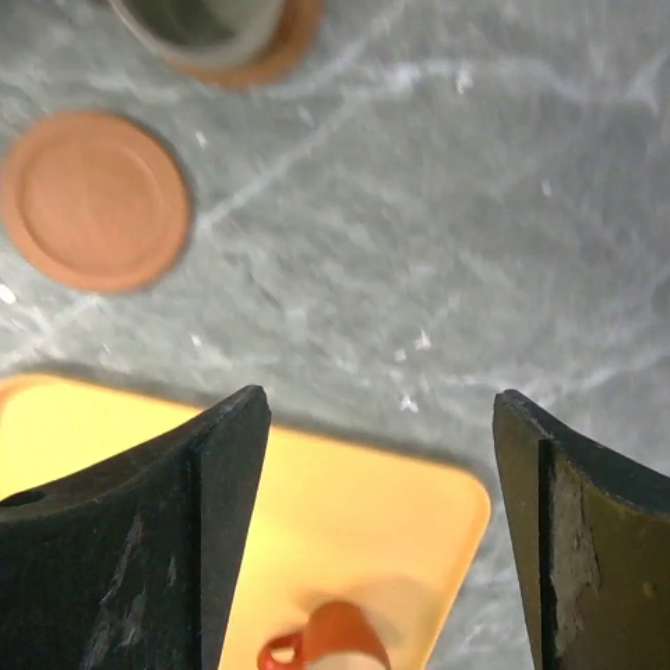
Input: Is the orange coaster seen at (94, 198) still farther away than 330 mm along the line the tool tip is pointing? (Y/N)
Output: N.
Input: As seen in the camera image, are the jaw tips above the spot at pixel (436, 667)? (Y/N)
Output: Y.
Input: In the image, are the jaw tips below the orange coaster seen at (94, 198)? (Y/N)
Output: Y.
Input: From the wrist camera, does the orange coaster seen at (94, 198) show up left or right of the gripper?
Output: left
